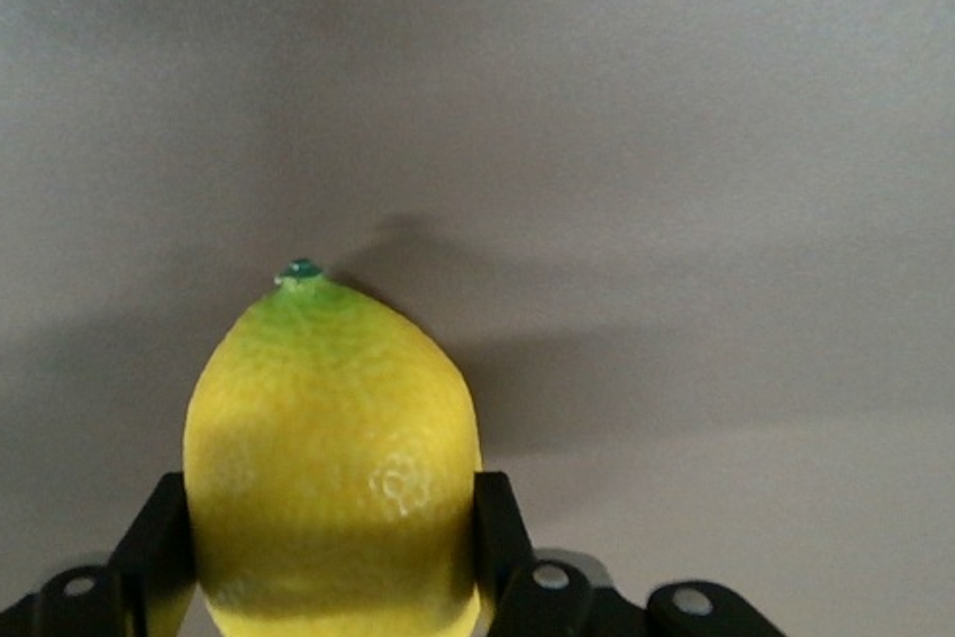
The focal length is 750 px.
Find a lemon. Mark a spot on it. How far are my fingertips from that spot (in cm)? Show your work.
Where the fingertips would meet: pixel (335, 501), depth ~ 16.4 cm
Lemon: pixel (330, 447), depth ~ 13.1 cm
Ahead = object depth - fingertip depth = 13.1 - 16.4 = -3.3 cm
Right of the fingertips ~ 0.1 cm
Down from the fingertips ~ -2.2 cm
Straight-line distance = sqrt(ahead**2 + right**2 + down**2) = sqrt((-3.3)**2 + 0.1**2 + (-2.2)**2) = 4.0 cm
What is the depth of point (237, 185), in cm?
16.2
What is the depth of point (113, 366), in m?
0.184
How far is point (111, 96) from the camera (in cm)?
15.6
